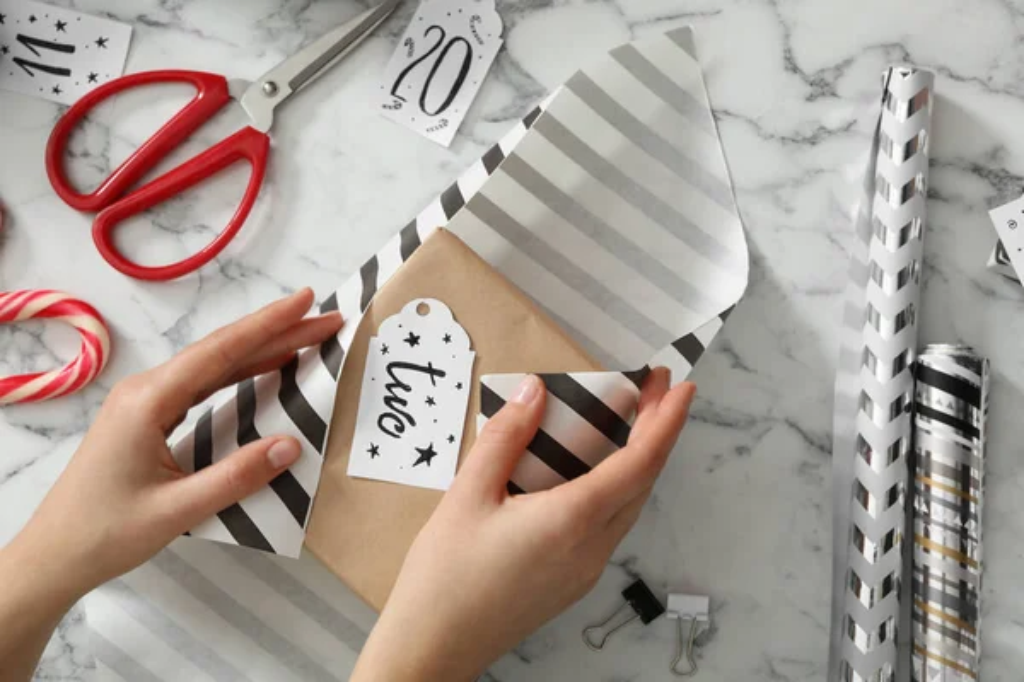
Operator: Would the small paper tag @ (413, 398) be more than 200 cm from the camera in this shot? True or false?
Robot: False.
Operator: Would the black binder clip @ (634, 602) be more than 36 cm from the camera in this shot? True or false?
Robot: True.
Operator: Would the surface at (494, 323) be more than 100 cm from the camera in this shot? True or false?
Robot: False.
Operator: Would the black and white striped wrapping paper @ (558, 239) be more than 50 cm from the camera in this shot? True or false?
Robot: True.
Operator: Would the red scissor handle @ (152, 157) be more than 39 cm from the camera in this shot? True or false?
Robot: True.
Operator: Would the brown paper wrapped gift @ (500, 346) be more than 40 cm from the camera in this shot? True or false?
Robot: True.
